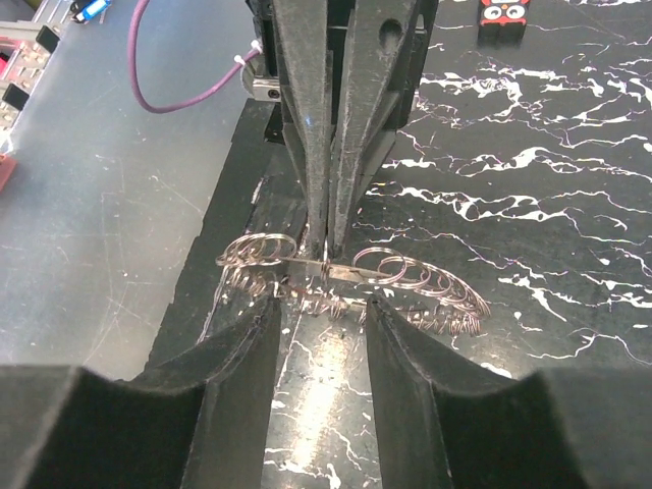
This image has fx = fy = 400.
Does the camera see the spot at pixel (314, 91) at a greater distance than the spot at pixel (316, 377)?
no
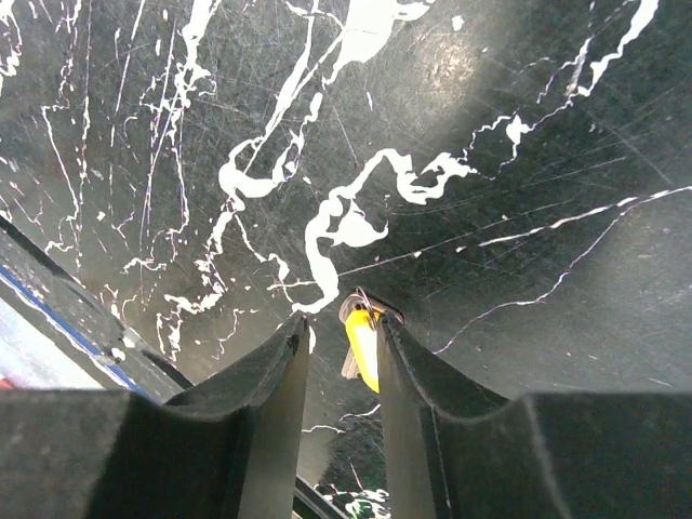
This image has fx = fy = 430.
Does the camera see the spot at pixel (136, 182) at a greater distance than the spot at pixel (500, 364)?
yes
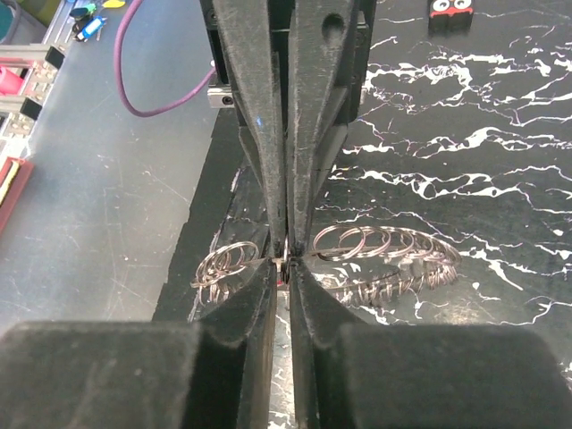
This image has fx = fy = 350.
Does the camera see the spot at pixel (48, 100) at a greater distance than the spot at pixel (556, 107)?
yes
